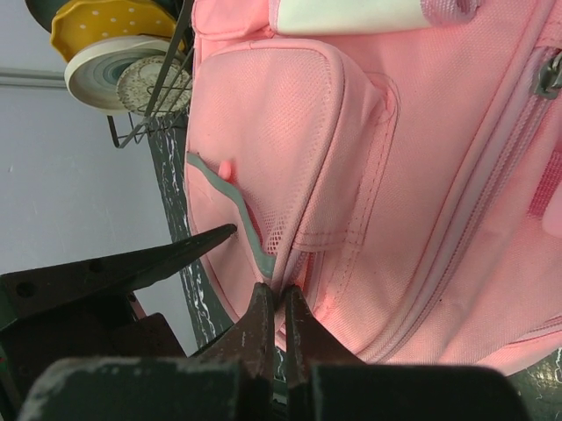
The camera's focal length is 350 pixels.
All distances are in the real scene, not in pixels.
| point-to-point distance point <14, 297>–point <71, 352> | 3.4 cm |
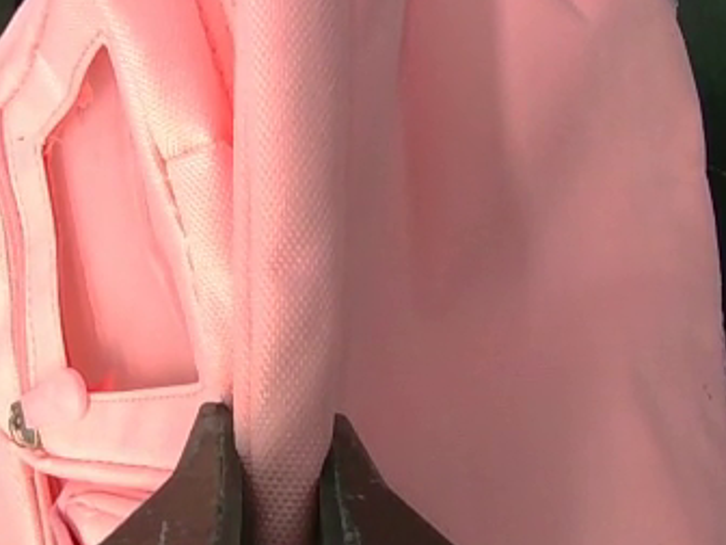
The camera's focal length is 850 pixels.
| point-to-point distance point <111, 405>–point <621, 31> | 15.3 cm |
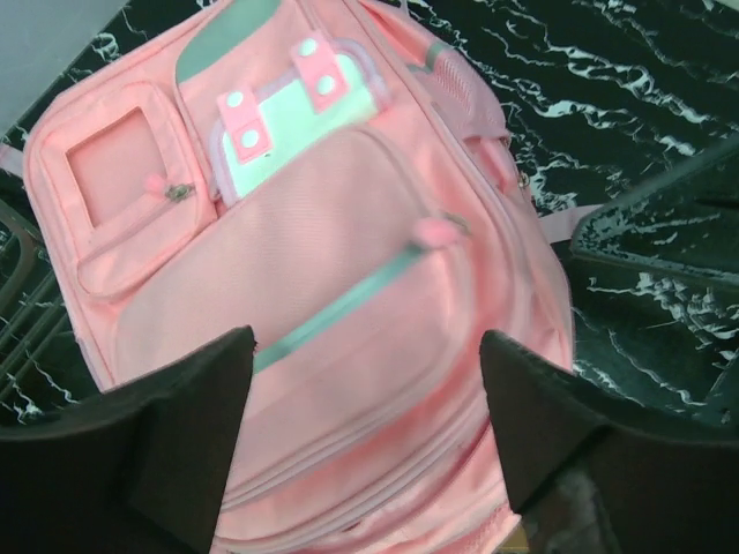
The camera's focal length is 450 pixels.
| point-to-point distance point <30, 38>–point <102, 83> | 19.6 cm |
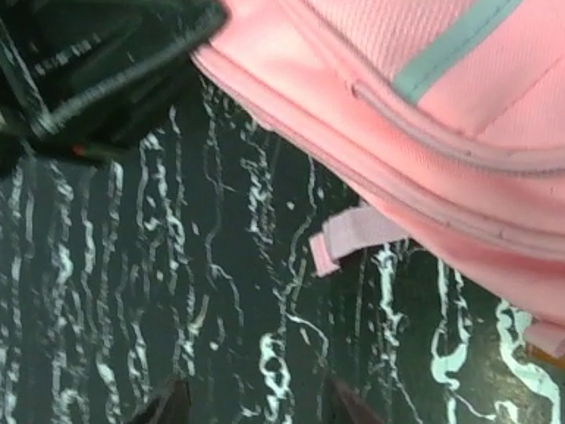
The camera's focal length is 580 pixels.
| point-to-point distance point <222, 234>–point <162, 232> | 7.7 cm |
